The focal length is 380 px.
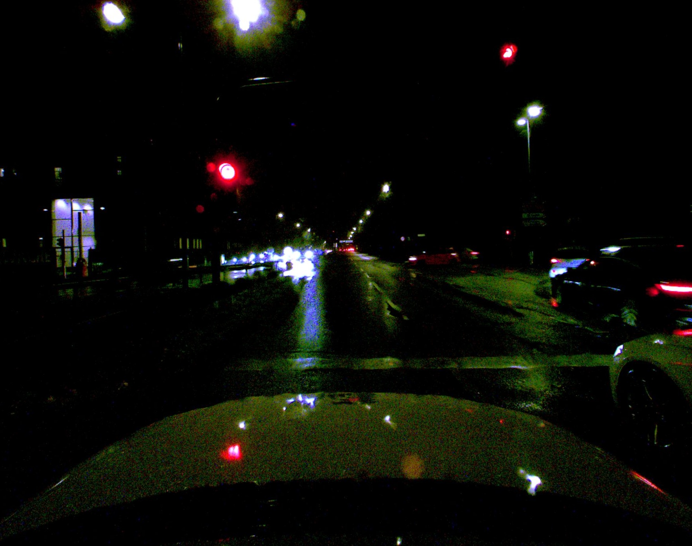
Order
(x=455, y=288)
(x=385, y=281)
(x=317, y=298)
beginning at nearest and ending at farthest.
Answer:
(x=317, y=298) < (x=455, y=288) < (x=385, y=281)

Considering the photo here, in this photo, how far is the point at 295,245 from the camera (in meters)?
41.9

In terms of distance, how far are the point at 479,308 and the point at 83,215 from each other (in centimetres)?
3006

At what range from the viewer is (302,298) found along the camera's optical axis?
1189cm

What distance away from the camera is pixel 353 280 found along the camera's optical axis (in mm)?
17914

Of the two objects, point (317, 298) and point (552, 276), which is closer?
point (317, 298)

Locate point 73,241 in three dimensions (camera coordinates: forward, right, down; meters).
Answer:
(27.85, -20.30, -2.35)

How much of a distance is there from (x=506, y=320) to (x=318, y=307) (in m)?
4.70

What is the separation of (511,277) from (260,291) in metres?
12.1

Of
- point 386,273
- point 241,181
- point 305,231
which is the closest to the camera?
point 241,181

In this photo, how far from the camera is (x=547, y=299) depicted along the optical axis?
10.8m

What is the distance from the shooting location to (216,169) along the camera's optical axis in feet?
28.4

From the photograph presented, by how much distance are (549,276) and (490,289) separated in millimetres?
3583

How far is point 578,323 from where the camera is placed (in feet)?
25.2

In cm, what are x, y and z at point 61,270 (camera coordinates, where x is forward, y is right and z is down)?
(2679, -2024, -19)

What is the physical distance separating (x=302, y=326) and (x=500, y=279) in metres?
12.5

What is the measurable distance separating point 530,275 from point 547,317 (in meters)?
12.1

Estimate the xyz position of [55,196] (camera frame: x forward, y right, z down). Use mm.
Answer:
(41591, -32502, -8490)

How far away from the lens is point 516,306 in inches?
386

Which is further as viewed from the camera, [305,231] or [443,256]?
[305,231]

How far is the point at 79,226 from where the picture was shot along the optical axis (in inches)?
1103

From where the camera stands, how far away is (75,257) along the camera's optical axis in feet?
112
